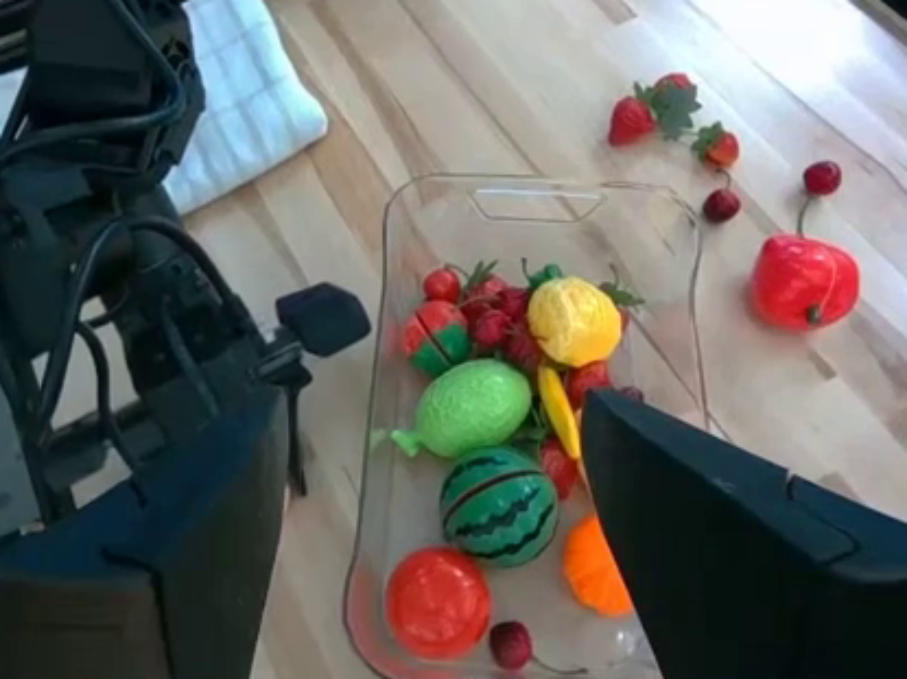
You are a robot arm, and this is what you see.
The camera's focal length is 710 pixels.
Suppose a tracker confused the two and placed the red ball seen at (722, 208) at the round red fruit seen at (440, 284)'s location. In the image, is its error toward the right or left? left
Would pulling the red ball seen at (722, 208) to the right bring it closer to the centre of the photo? no
